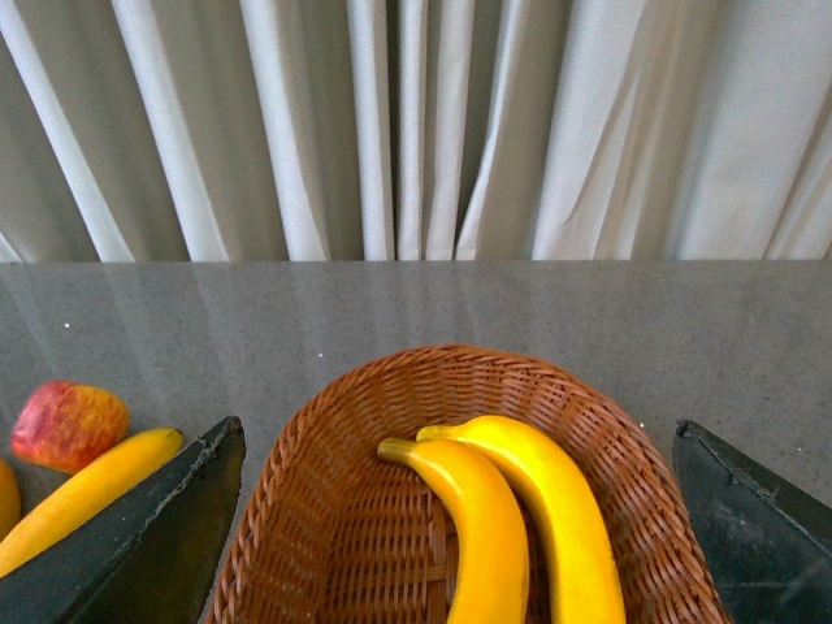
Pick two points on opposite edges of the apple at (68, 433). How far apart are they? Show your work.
Real span ~ 5.9 cm
Opposite edges: (58, 469), (82, 385)
Apparent span = sqrt((82 - 58)**2 + (469 - 385)**2) = 87 px
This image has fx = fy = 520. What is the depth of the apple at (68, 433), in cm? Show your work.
Distance from the camera = focal length * real span / apparent span = 520 * 5.9 / 87 = 35.3 cm
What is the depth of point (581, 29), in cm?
49.4
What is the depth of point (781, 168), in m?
0.568
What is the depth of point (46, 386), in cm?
37.2
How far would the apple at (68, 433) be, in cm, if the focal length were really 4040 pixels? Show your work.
Distance from the camera = focal length * real span / apparent span = 4040 * 5.9 / 87 = 274.0 cm
